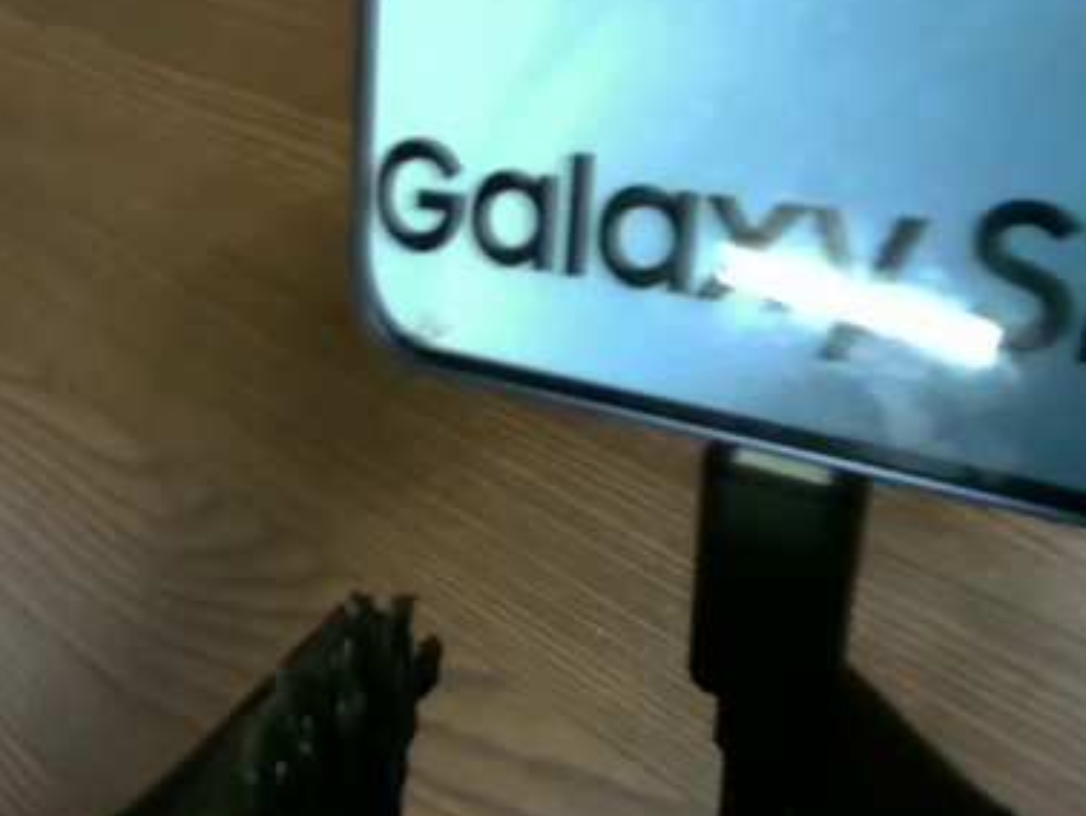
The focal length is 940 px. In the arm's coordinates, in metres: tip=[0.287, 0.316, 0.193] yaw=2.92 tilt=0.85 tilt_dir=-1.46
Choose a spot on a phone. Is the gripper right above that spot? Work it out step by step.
Phone: at (938, 145)
Going straight down, the gripper lands at: (827, 659)
Offset right in the image ≈ 0.038 m
Offset up in the image ≈ 0.028 m
Image right, in the arm's axes = (cos(yaw), sin(yaw)) = (cos(2.92), sin(2.92)) = (-0.976, 0.220)
Image up, in the arm's axes = (-sin(yaw), cos(yaw)) = (-0.220, -0.976)
Move = offset right × image right + offset up × image up = 0.038 × (-0.976, 0.220) + 0.028 × (-0.220, -0.976) = (-0.043, -0.019) m
New position = tip + move = (0.287, 0.316) + (-0.043, -0.019) = (0.244, 0.297) m
Distance to move = √((-0.043)² + (-0.019)²) = 0.047 m
Lined up (within 0.02 m)? 0.047 ≥ 0.02, so no
